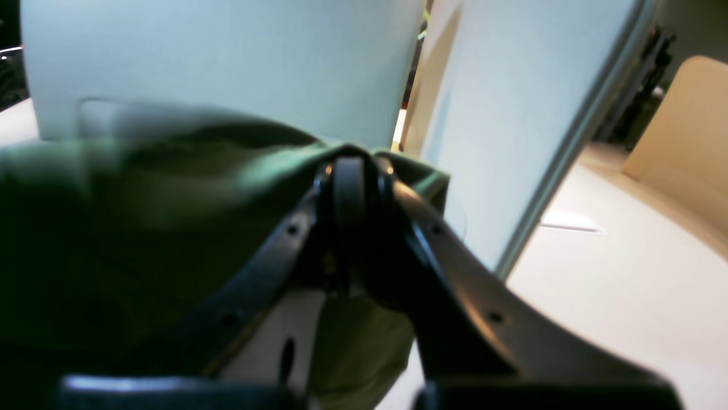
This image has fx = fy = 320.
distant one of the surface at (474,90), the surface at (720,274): surface at (720,274)
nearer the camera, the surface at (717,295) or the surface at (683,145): surface at (717,295)
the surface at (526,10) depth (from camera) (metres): 0.414
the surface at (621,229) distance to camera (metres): 0.855
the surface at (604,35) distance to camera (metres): 0.294
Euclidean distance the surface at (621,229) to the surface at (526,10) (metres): 0.725
